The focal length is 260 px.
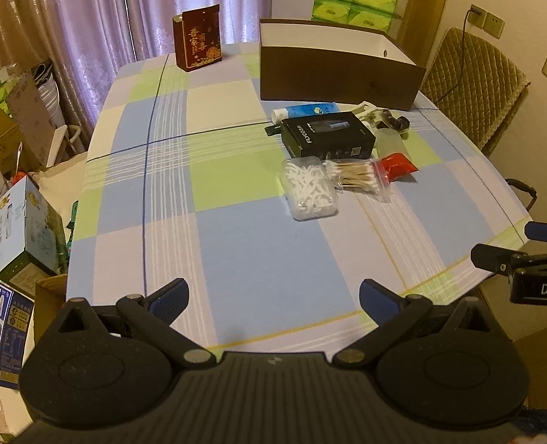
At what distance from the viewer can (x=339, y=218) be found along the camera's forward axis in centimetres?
33.2

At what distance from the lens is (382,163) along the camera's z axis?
1.206ft

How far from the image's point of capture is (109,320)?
79 mm

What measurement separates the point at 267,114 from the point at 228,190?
196 mm

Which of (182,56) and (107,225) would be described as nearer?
(107,225)

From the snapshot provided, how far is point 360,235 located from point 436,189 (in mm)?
183

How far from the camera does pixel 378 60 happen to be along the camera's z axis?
0.399m

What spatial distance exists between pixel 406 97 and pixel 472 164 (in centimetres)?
20.2

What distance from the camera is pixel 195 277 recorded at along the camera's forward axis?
27.8 centimetres

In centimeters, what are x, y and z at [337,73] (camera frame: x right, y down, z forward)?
(12.2, -28.3, 43.2)

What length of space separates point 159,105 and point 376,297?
1.771ft

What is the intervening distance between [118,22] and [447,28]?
1635 millimetres

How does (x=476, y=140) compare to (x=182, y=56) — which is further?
(x=476, y=140)

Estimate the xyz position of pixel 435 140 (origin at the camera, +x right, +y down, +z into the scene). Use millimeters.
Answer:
(336, -167, 450)

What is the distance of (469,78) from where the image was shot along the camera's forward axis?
68.3 cm

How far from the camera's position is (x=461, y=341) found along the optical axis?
0.182ft

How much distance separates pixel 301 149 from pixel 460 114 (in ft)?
2.956

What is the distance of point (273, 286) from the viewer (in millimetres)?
277

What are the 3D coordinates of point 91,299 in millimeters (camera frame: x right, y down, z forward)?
(-218, 94, 249)

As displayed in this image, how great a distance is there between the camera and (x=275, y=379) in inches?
2.10

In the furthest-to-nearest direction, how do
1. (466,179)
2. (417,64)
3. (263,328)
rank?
1. (417,64)
2. (466,179)
3. (263,328)

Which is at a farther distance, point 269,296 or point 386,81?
point 386,81

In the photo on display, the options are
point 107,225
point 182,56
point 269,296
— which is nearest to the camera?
point 269,296
